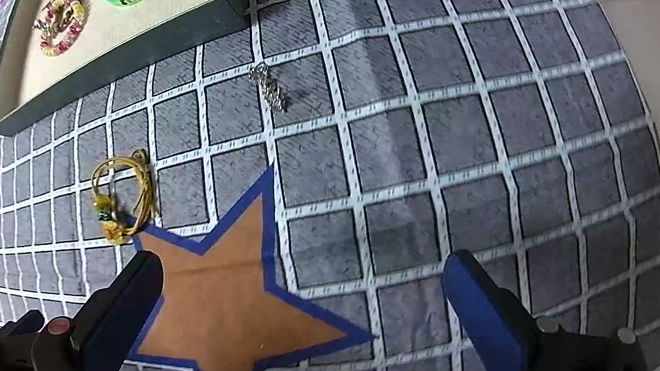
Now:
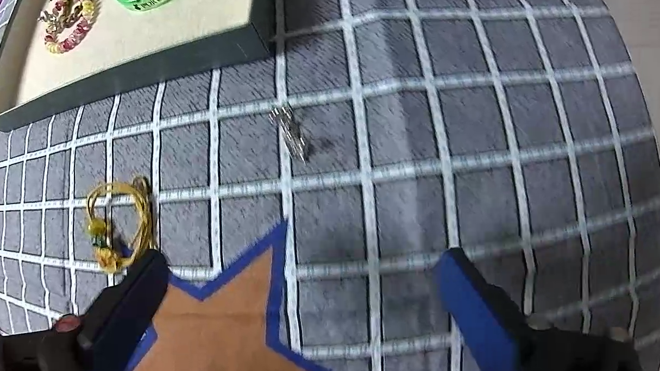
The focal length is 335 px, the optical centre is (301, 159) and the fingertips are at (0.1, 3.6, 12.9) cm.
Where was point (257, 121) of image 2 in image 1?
[238, 83]
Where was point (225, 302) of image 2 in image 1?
[223, 253]
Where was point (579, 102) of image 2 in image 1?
[542, 33]
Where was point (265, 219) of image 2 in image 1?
[253, 168]
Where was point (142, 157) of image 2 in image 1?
[139, 132]
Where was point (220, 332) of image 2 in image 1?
[220, 284]
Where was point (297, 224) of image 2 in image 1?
[282, 169]
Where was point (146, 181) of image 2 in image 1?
[144, 152]
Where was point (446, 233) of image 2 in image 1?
[422, 163]
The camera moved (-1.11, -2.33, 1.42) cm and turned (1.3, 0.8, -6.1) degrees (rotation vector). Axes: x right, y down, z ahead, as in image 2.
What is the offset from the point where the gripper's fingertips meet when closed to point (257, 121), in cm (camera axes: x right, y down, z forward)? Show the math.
Match in image 1: (238, 83)
Lens distortion: small
Corrected for the turn = (238, 83) rotated by (-1.3, -0.8, 6.1) degrees = (242, 84)
Shift in y = 84 - 121 = -37 px
Pixels from centre = 84 - 159 = -75 px
Depth = (focal length * move down - pixels from centre * move ahead) / shift = (335 * (-2.33) - (-75) * 1.42) / (-37) = (-780.55 - (-106.5)) / (-37) = -674.05 / (-37) = 18.2 cm
Right of the camera = (x - centre x) * depth / focal length = (257 - 301) * 18.2 / 335 = -2.4 cm
Down from the camera = (y - centre y) * depth / focal length = (121 - 159) * 18.2 / 335 = -2.1 cm
From the fingertips = (right, down, depth) - fingertips = (-2.4, -2.1, 18.2) - (0.1, 3.6, 12.9) = (-2.5, -5.7, 5.3) cm
If I closed now, would that point be between the fingertips? no
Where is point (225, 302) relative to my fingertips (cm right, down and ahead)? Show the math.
Match in image 1: (223, 253)
Lens distortion: too large to triangulate
Depth by eye ≈ 15.7 cm
Right of the camera ≈ -3.9 cm
Down from the camera ≈ 7.3 cm
From the fingertips = (right, down, depth) - fingertips = (-3.9, 7.3, 15.7) - (0.1, 3.6, 12.9) = (-4.0, 3.7, 2.8) cm
If I closed now, would that point be between the fingertips? no
